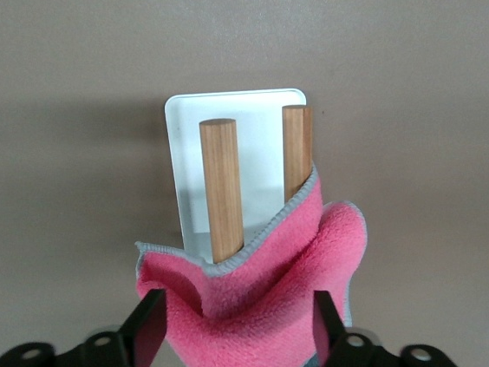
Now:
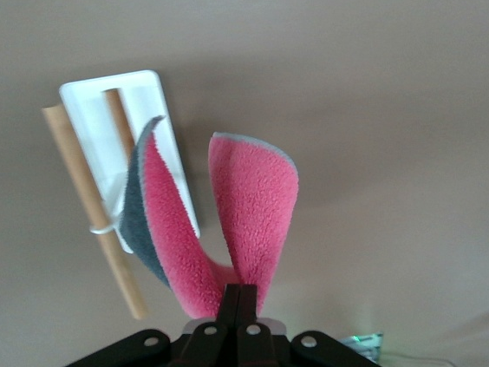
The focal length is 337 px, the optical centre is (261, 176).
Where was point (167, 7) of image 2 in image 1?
[342, 2]
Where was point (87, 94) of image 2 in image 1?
[201, 113]
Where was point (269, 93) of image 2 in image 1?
[444, 141]
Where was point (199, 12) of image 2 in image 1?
[383, 16]
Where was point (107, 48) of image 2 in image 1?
[246, 50]
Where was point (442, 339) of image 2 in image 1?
out of view
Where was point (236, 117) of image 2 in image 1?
[393, 170]
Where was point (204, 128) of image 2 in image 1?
[348, 181]
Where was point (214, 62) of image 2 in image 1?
[385, 90]
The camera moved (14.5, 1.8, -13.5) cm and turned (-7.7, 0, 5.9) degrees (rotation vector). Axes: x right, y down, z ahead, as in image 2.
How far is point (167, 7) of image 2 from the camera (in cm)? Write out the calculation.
Match in image 1: (342, 2)
Lens distortion: small
Corrected for the turn = (342, 2) rotated by (7.7, 0, -5.9) degrees = (327, -68)
Shift in x = 327 - 167 = 160 px
Pixels from centre = 327 - 261 = 66 px
Depth = (focal length · move right - pixels from centre · move ahead) / shift = (337 · 14.5 - 66 · (-13.5)) / 160 = (4886.5 - (-891)) / 160 = 5777.5 / 160 = 36.1 cm
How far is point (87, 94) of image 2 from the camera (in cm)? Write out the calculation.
Match in image 1: (201, 113)
Lens distortion: small
Corrected for the turn = (201, 113) rotated by (7.7, 0, -5.9) degrees = (190, 72)
Shift in x = 190 - 87 = 103 px
Pixels from centre = 190 - 261 = -71 px
Depth = (focal length · move right - pixels from centre · move ahead) / shift = (337 · 14.5 - (-71) · (-13.5)) / 103 = (4886.5 - 958.5) / 103 = 3928 / 103 = 38.1 cm
